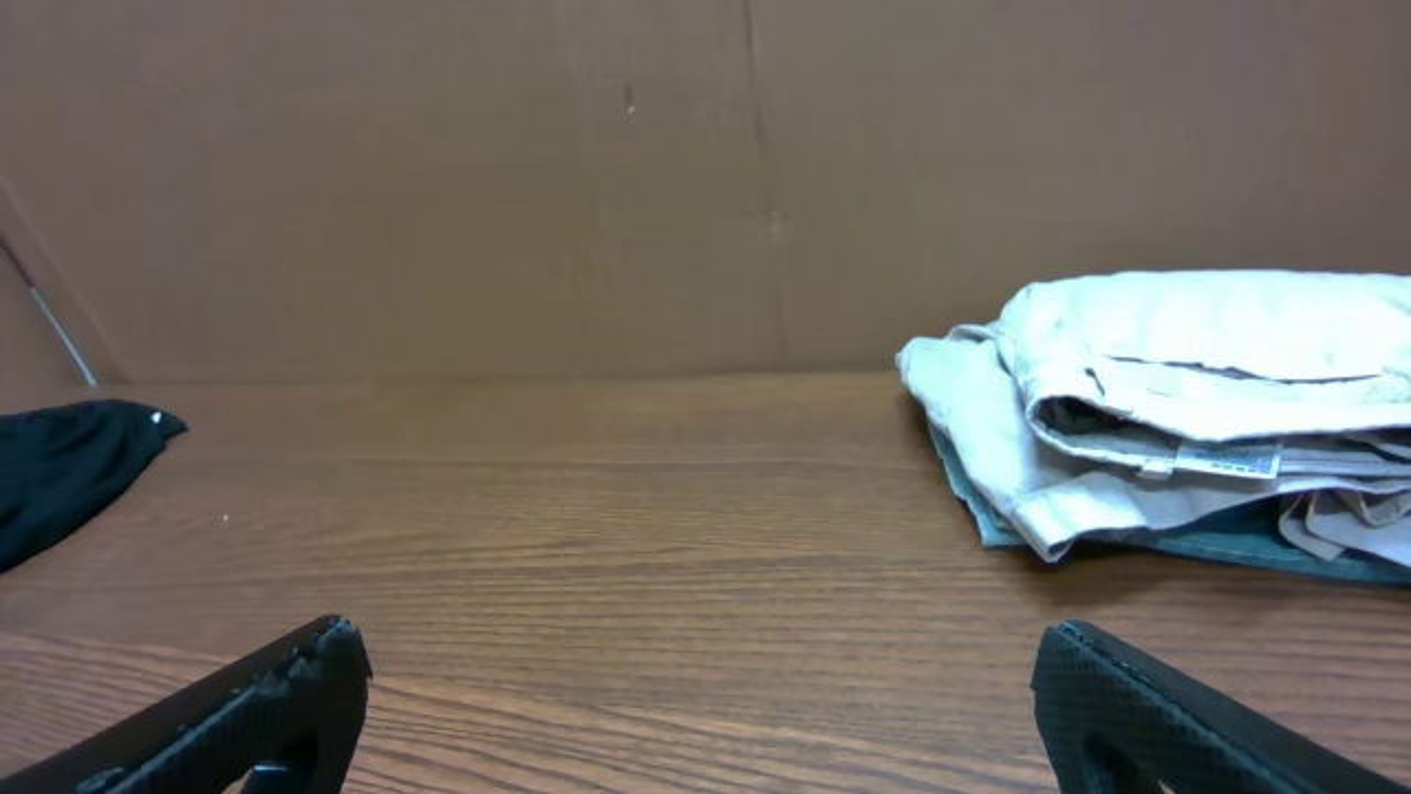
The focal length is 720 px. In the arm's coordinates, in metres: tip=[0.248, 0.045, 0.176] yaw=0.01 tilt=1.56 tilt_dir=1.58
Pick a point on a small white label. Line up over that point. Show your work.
Small white label: at (1231, 459)
Where the gripper would land: below the picture
Error right in the picture ≈ 0.220 m
Error up in the picture ≈ 0.199 m
Picture right, in the arm's axes = (cos(yaw), sin(yaw)) = (cos(0.01), sin(0.01)) = (1.000, 0.010)
Picture up, in the arm's axes = (-sin(yaw), cos(yaw)) = (-0.010, 1.000)
Move = error right × picture right + error up × picture up = 0.220 × (1.000, 0.010) + 0.199 × (-0.010, 1.000) = (0.218, 0.201) m
New position = tip + move = (0.248, 0.045) + (0.218, 0.201) = (0.466, 0.246) m
Distance to move = √(0.218² + 0.201²) = 0.297 m
Lined up before the move (within 0.02 m)? 0.297 ≥ 0.02, so no
